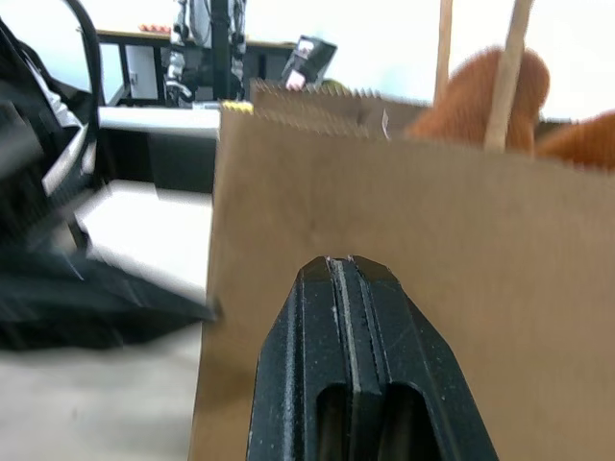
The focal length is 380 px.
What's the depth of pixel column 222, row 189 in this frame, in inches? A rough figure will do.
Approx. 4in
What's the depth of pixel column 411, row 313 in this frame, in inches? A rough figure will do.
Approx. 3in
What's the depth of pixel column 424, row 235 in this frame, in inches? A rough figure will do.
Approx. 4in
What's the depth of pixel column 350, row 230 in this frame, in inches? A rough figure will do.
Approx. 4in
